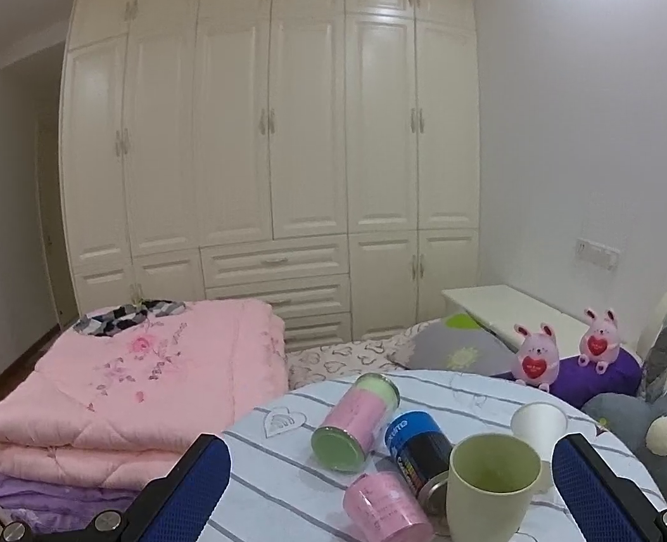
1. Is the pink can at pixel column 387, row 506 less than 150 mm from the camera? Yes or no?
no
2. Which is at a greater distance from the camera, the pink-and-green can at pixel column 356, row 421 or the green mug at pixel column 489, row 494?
The more distant is the pink-and-green can.
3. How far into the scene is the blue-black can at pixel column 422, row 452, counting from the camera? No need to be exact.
351 mm from the camera.
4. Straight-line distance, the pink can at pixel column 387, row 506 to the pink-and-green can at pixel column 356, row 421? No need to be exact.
Just about 130 mm.
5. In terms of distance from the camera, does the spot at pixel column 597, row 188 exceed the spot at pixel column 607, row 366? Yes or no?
yes
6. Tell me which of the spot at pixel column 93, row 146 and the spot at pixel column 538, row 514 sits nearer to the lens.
I'd say the spot at pixel column 538, row 514.
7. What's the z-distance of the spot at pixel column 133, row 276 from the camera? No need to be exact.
1933 mm or so.
